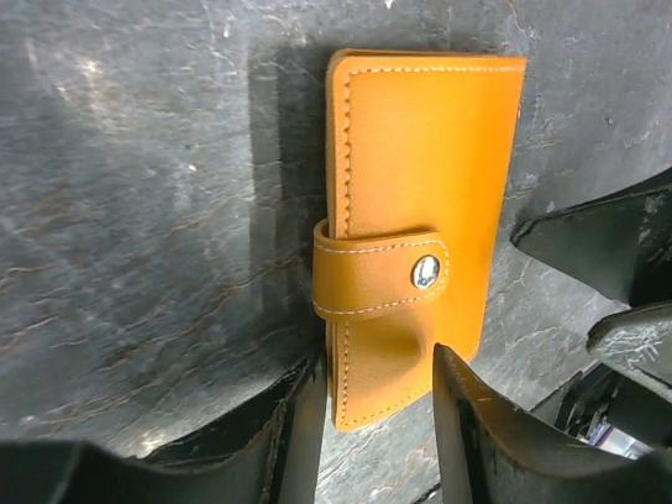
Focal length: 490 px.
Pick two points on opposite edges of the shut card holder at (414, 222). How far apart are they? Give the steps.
Actual size ≈ 10.7 cm
Edge pixels: (399, 411), (427, 54)
Apparent size = √((427 - 399)² + (411 - 54)²) = 358 px
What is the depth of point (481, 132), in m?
0.137
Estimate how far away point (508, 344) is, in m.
0.256
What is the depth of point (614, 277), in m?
0.223
